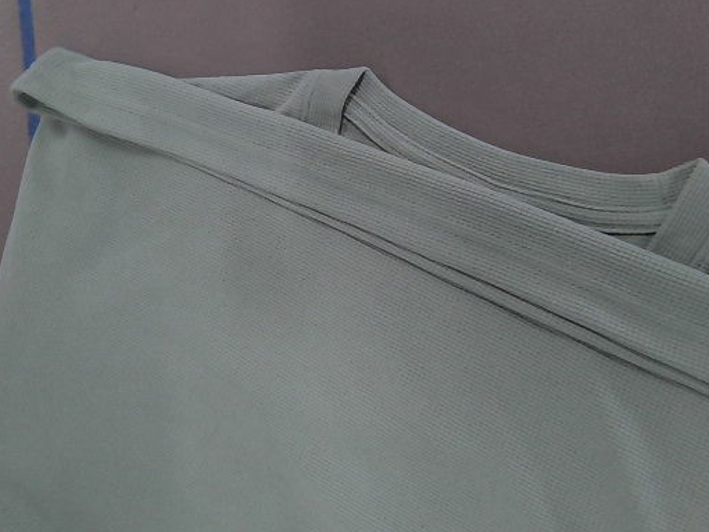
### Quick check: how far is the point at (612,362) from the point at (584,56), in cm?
14.0

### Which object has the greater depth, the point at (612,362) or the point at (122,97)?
point at (122,97)

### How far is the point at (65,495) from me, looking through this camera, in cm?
37.7

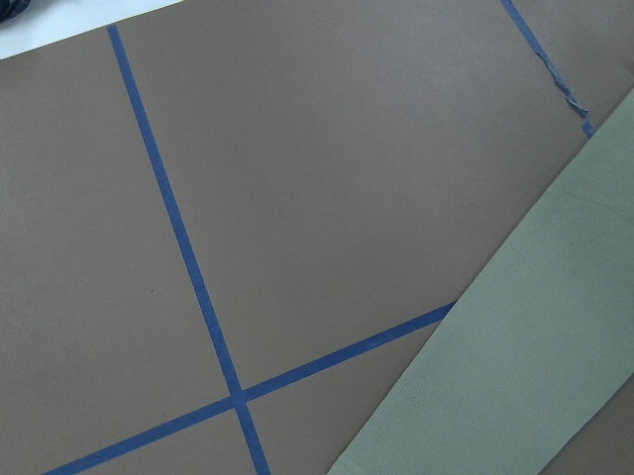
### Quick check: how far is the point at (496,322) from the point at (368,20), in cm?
32.9

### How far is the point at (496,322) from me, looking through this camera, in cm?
39.6

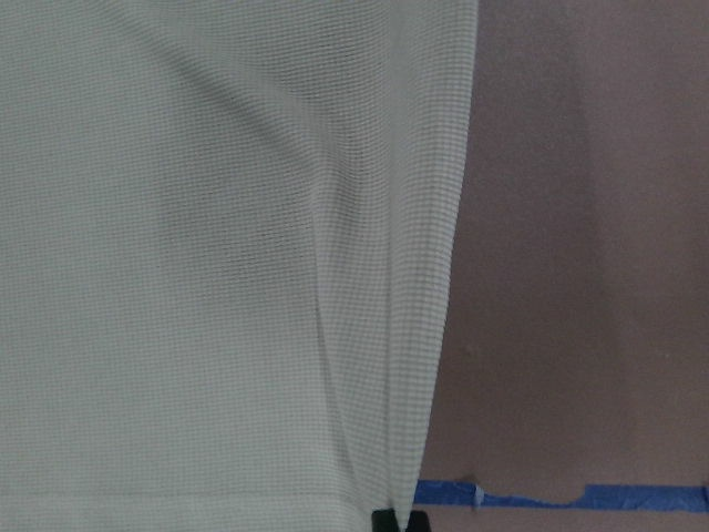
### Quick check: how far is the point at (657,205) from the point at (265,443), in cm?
18.6

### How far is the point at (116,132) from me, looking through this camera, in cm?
23.1

